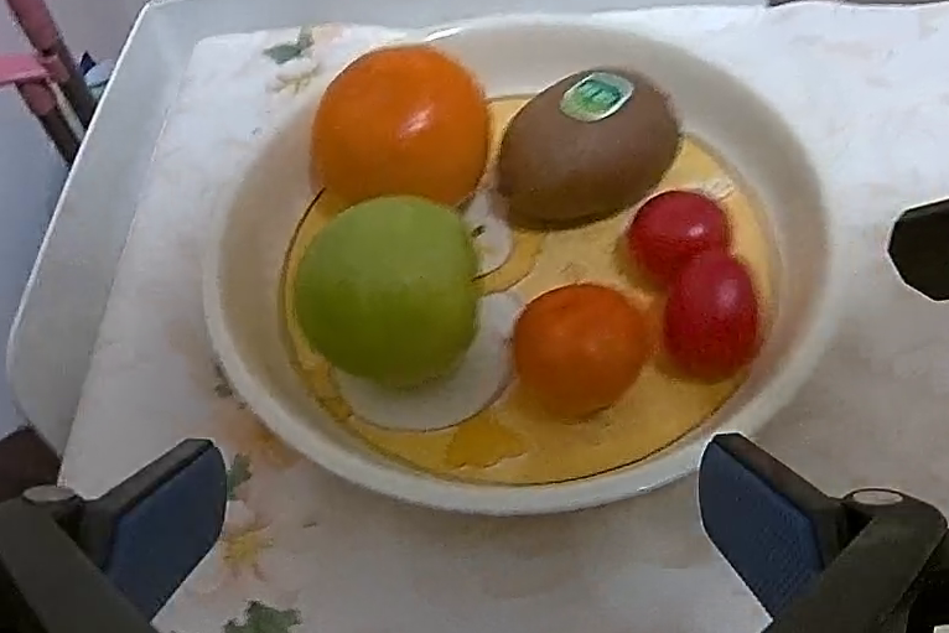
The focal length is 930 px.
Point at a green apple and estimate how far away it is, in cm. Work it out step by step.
Location: (387, 284)
Endpoints: (385, 197), (385, 384)
Apparent size = 384 − 197 = 187 px
True size ≈ 5.2 cm
Distance from the camera = focal length × true size ÷ apparent size = 930 × 5.2 ÷ 187 = 25.9 cm
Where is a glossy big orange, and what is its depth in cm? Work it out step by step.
Location: (400, 122)
Endpoints: (313, 122), (488, 127)
Apparent size = √((488 − 313)² + (127 − 122)²) = 175 px
True size ≈ 5.7 cm
Distance from the camera = focal length × true size ÷ apparent size = 930 × 5.7 ÷ 175 = 30.3 cm
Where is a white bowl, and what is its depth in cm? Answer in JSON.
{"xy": [518, 55], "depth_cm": 34.8}
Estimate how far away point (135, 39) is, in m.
0.366
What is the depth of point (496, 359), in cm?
28.0
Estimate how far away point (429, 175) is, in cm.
29.3
